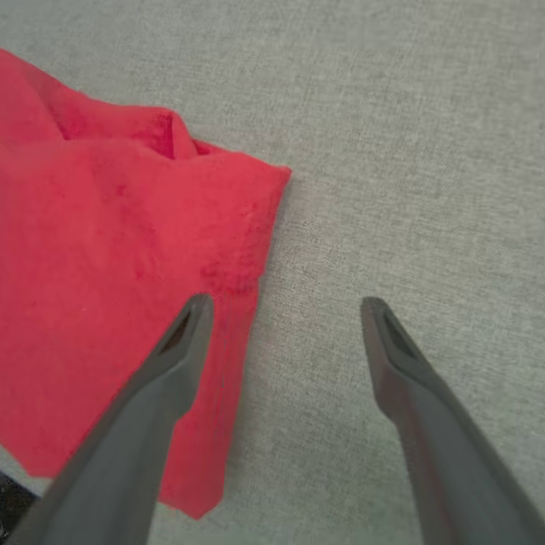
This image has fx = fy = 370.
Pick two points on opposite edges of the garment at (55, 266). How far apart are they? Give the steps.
Actual span: about 16.0 cm
Edge pixels: (7, 448), (99, 102)
Span in the image = sqrt((99 - 7)^2 + (448 - 102)^2) = 358 px
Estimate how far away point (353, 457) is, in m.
0.14
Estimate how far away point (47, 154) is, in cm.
15.5
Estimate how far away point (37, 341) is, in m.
0.15
